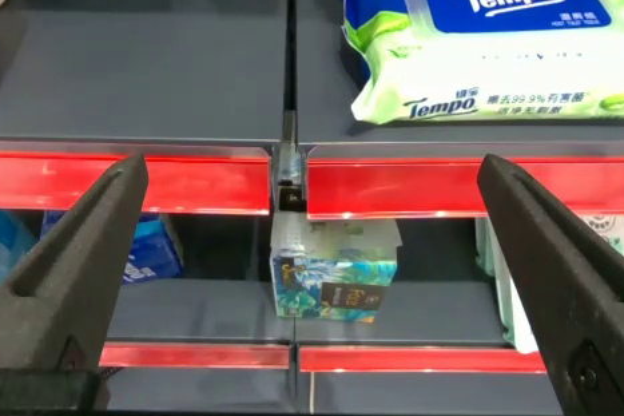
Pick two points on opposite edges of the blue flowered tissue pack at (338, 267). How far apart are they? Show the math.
Physical size ≈ 13.1 cm
Edge pixels: (271, 263), (395, 272)
Size in the image = √((395 - 271)² + (272 - 263)²) = 124 px
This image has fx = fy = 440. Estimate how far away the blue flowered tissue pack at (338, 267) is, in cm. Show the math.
Depth = focal length × physical size / size in the image = 440 × 13.1 / 124 = 46.5 cm
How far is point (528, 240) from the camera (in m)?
0.101
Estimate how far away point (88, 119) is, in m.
0.278
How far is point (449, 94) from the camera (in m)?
0.246
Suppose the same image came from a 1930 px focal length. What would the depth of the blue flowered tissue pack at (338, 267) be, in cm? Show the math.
Depth = focal length × physical size / size in the image = 1930 × 13.1 / 124 = 203.9 cm
